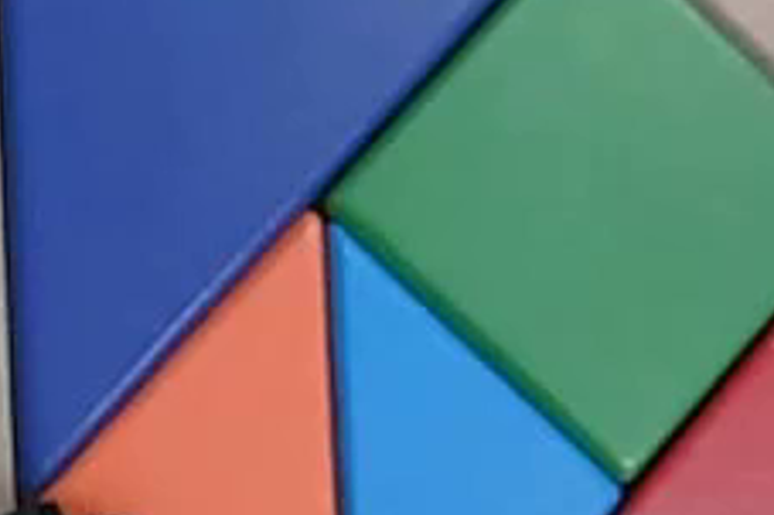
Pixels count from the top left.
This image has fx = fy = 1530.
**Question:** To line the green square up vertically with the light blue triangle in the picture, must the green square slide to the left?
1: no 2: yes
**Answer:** 2

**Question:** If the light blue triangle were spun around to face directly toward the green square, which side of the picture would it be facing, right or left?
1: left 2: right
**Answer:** 2

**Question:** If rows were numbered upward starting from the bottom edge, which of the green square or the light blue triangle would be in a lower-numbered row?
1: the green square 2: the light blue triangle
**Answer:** 2

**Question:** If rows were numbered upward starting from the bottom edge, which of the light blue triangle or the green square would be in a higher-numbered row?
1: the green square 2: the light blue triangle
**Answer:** 1

